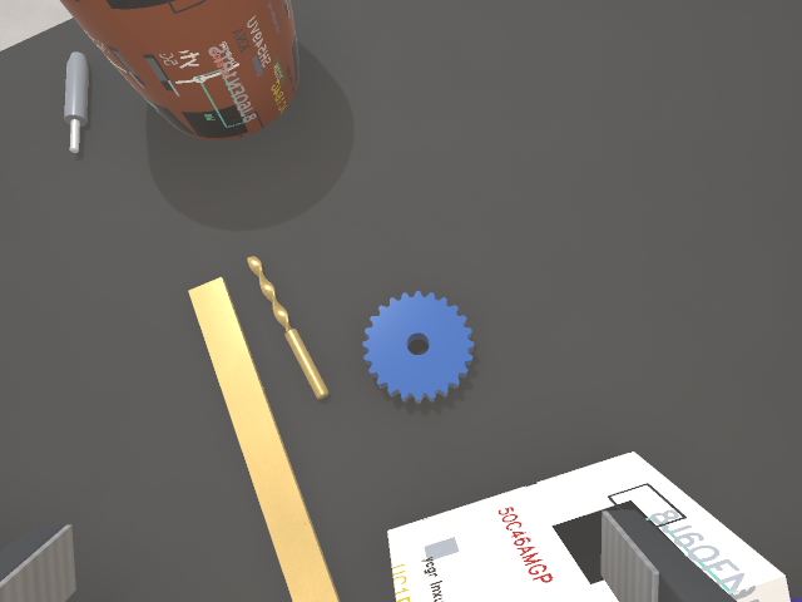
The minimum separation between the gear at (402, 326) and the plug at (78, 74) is 174mm.
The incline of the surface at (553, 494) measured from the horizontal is 63°.
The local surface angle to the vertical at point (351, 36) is 90°.
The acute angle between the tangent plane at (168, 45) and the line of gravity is 2°.
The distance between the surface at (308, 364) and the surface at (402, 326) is 44mm.
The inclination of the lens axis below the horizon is 72°.
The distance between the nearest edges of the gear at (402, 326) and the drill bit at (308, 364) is 19mm.
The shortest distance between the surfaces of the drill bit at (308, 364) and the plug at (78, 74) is 108mm.
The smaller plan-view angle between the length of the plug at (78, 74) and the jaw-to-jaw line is 83°.
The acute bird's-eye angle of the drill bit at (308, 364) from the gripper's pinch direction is 62°.
